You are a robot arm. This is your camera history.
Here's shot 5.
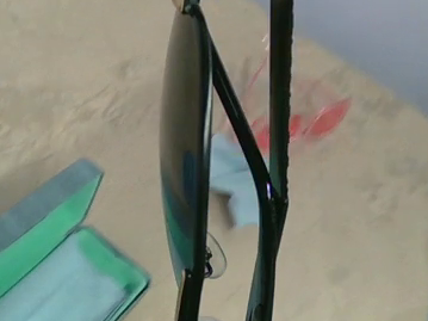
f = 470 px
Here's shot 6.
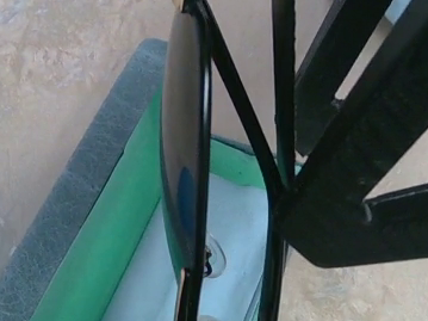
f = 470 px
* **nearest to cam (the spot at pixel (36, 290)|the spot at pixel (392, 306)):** The spot at pixel (36, 290).
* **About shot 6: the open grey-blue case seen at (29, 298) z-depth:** 13.5cm.
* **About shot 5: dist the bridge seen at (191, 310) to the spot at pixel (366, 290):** 36.2cm.
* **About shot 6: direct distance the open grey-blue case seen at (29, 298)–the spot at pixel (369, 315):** 14.7cm.
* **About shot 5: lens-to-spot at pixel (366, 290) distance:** 41.2cm.
